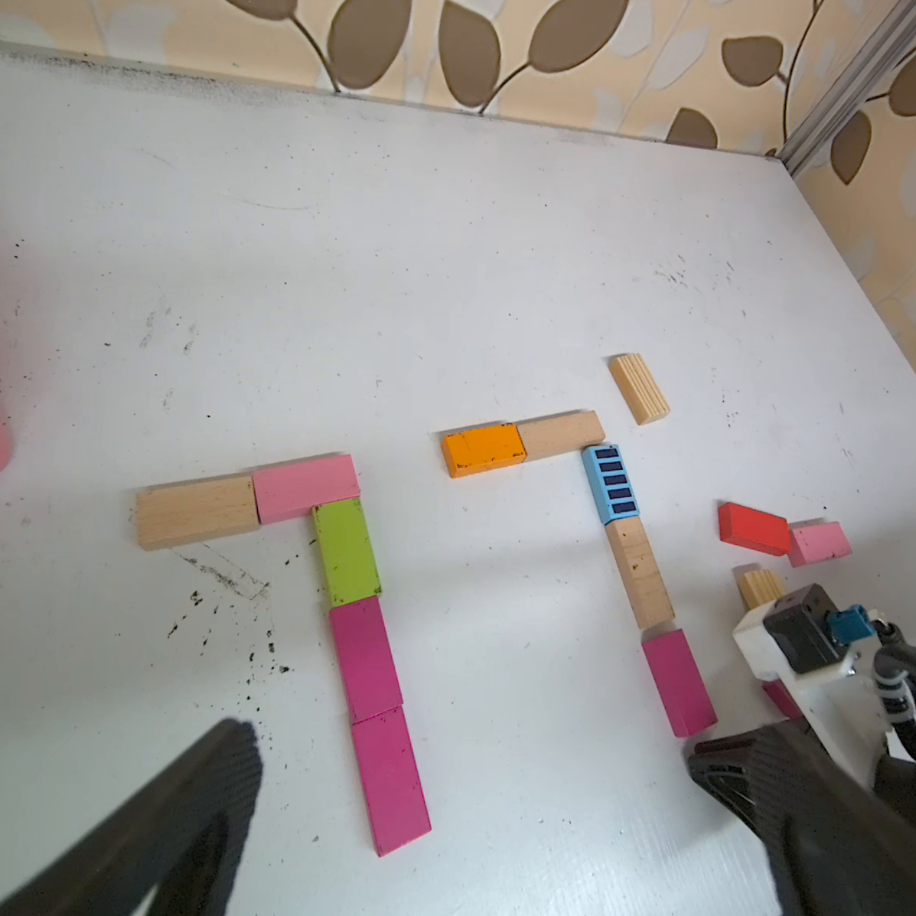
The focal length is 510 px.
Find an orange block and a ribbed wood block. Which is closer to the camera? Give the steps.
Orange block: pixel (484, 449), depth ≈ 37.3 cm
Ribbed wood block: pixel (640, 387), depth ≈ 45.1 cm
Depths: 37.3 < 45.1
Closer to the camera: orange block
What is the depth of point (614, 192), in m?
0.589
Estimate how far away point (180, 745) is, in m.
0.259
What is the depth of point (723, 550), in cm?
42.3
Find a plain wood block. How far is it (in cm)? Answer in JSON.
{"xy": [640, 569], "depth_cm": 37.4}
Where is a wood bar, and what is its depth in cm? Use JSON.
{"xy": [562, 433], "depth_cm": 40.4}
